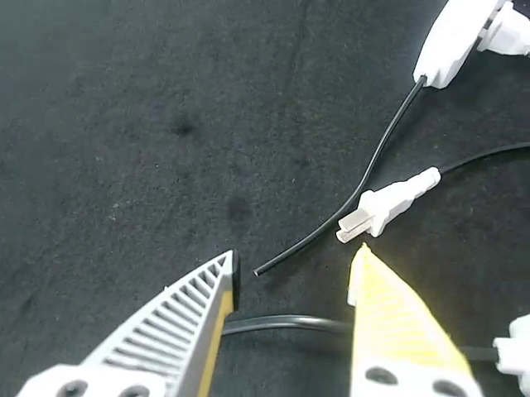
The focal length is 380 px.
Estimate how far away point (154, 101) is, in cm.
23.0
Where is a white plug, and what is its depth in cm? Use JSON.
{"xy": [379, 206], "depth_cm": 16.0}
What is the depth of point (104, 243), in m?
0.195
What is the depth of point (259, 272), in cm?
17.2
